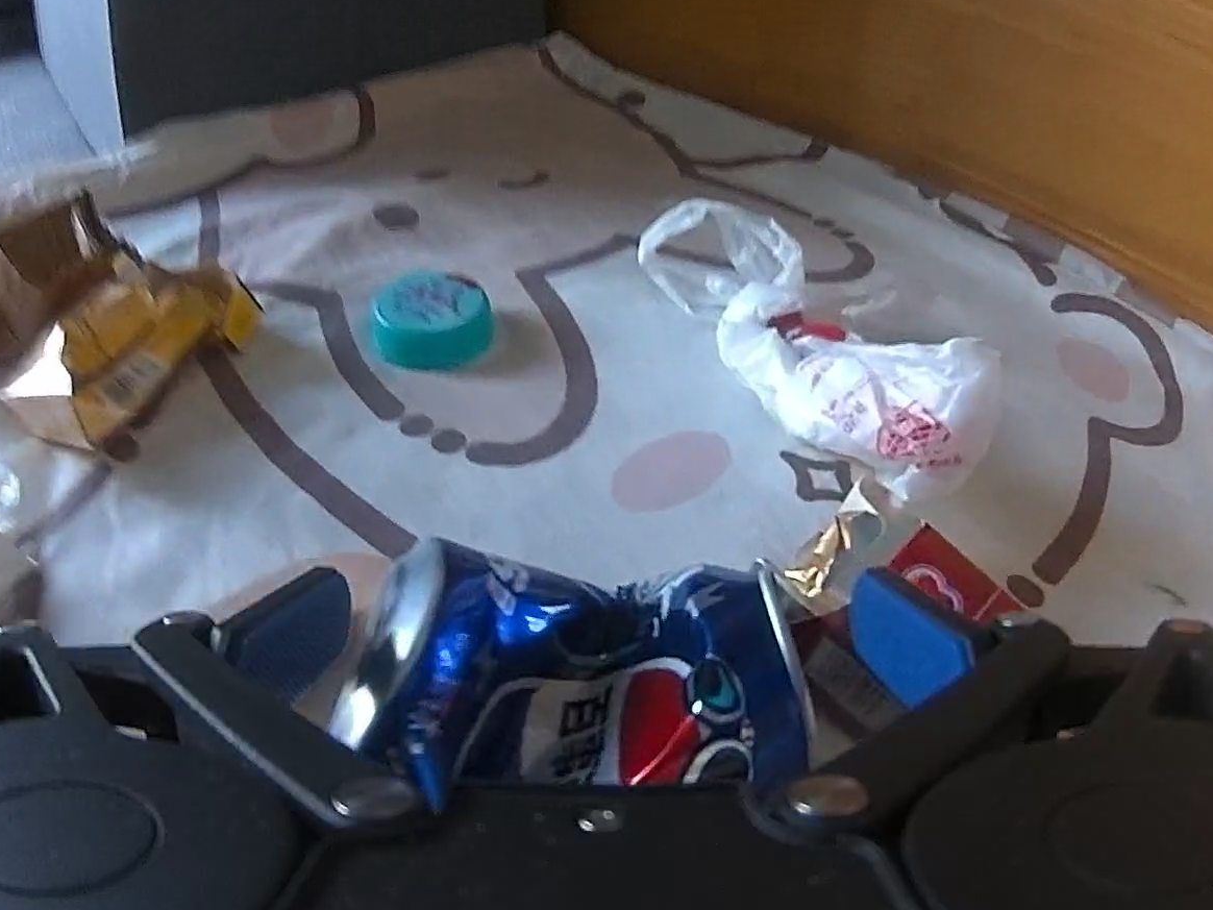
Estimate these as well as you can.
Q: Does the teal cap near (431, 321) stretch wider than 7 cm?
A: No
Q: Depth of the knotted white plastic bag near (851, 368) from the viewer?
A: 22.5 cm
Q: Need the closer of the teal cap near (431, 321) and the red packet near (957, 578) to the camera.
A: The red packet
